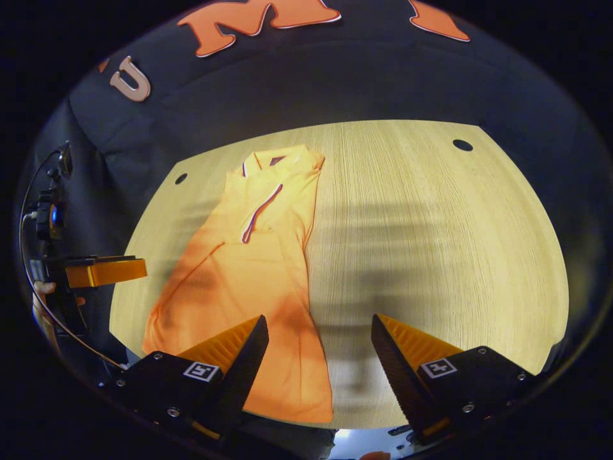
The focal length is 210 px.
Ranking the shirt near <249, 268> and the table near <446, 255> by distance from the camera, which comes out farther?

the shirt

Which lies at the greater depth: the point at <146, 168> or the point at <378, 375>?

the point at <146, 168>

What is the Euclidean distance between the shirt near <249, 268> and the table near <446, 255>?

30.9 centimeters

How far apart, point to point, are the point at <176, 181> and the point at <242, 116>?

34.7 centimeters

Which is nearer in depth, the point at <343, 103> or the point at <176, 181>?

the point at <343, 103>

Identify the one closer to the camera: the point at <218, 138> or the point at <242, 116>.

the point at <242, 116>

